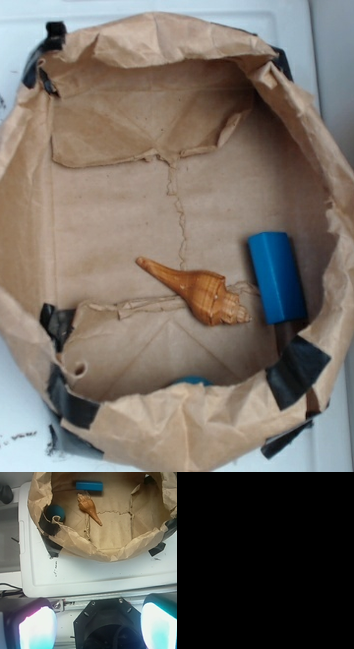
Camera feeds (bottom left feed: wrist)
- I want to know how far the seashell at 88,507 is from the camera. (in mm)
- 271 mm
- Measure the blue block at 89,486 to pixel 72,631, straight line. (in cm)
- 33.6 cm
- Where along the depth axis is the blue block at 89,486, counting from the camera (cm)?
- 27.2 cm
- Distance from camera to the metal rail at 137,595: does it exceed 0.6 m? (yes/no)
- No
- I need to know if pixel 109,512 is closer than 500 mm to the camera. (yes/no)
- Yes
